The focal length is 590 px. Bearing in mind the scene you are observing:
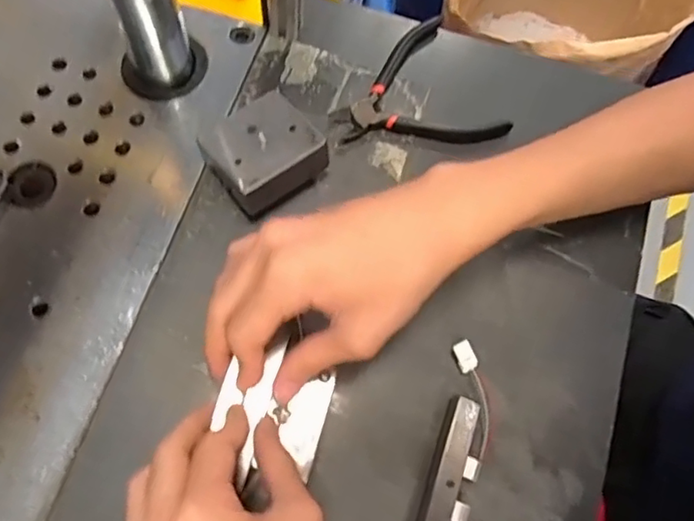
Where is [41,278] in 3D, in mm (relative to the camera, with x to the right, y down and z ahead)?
(-197, 12, 366)

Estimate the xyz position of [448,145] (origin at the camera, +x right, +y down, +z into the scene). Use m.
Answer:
(0.071, -0.082, 0.425)

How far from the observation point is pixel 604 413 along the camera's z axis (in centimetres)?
37.2

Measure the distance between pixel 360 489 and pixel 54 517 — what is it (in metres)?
0.174

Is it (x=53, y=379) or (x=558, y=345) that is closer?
(x=53, y=379)

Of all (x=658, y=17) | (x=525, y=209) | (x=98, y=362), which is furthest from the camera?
(x=658, y=17)

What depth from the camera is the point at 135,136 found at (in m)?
0.411

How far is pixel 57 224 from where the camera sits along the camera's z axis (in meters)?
0.380

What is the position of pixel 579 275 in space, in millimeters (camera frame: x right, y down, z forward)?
(152, 10, 400)

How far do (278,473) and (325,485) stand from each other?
0.069m

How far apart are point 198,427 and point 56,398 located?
0.112m

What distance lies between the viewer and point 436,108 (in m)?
0.504

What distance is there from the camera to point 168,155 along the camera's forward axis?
40.8 cm

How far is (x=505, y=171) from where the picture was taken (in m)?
0.322

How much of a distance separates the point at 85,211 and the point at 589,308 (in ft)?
1.112

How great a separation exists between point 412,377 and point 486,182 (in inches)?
5.06

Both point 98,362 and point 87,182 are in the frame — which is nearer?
point 98,362

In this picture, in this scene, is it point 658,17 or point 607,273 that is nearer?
point 607,273

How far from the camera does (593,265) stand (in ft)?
1.316

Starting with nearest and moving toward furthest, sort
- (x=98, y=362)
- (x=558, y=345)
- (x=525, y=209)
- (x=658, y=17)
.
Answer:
(x=525, y=209) → (x=98, y=362) → (x=558, y=345) → (x=658, y=17)

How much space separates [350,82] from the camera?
43.7 centimetres

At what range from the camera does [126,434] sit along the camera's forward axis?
0.342 metres

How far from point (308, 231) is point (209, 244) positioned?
0.406 ft
